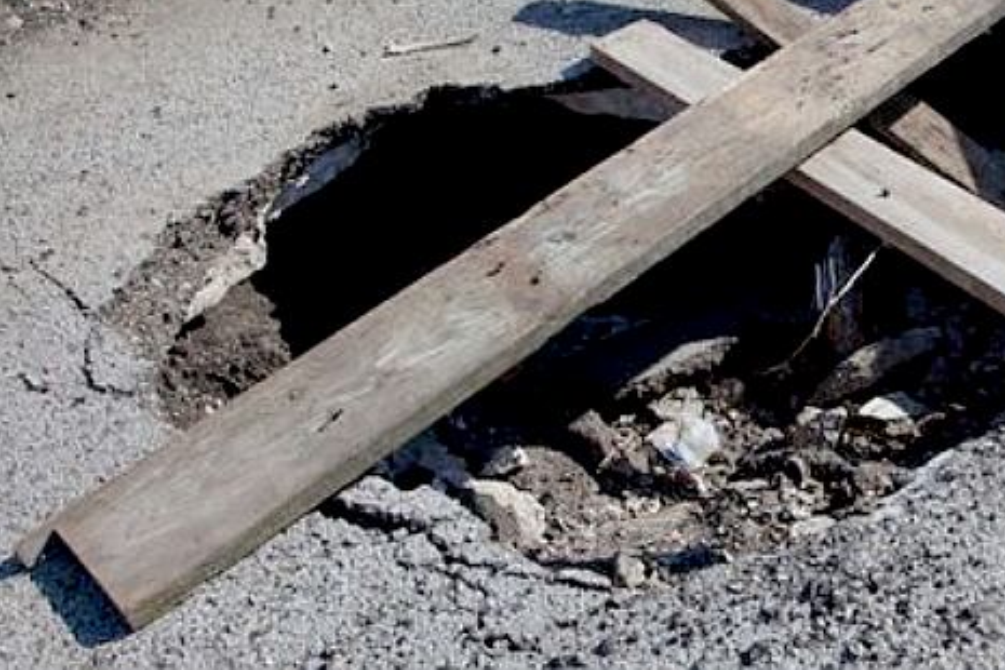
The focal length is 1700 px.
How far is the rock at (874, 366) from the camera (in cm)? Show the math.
Opposite edges: (810, 404), (935, 327)
Actual span ≈ 37.2 cm
Span in pixels = √((935 - 810)² + (404 - 327)²) = 147 px
Distance from the camera = focal length × actual span / span in pixels = 1700 × 37.2 / 147 = 430.2 cm
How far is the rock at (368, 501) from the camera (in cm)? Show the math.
Opposite edges: (326, 503), (422, 526)
Actual span ≈ 20.3 cm
Span in pixels = √((422 - 326)² + (526 - 503)²) = 99 px
Distance from the camera = focal length × actual span / span in pixels = 1700 × 20.3 / 99 = 348.6 cm
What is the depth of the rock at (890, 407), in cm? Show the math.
Opposite edges: (857, 408), (925, 408)
Actual span ≈ 16.7 cm
Span in pixels = 925 - 857 = 68 px
Distance from the camera = focal length × actual span / span in pixels = 1700 × 16.7 / 68 = 417.5 cm
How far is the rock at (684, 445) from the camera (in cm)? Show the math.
Opposite edges: (660, 424), (706, 466)
Actual span ≈ 15.5 cm
Span in pixels = √((706 - 660)² + (466 - 424)²) = 62 px
Distance from the camera = focal length × actual span / span in pixels = 1700 × 15.5 / 62 = 425.0 cm
